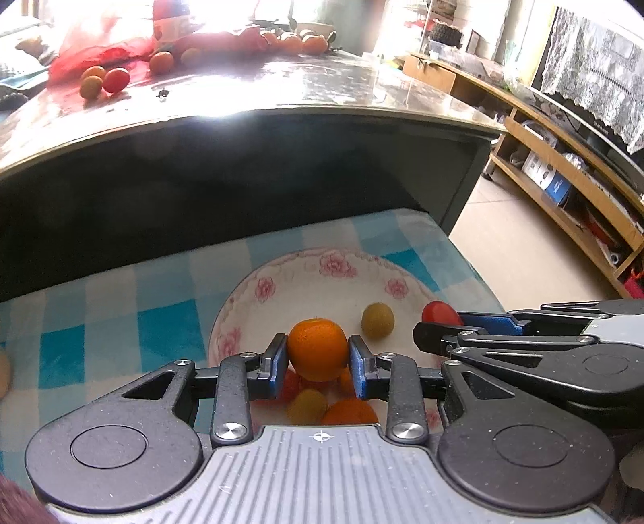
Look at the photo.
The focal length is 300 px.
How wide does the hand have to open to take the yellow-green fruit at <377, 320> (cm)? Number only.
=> 2.7
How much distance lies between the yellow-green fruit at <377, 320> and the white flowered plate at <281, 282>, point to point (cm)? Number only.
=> 8.3
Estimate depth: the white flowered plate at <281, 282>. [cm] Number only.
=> 24.6
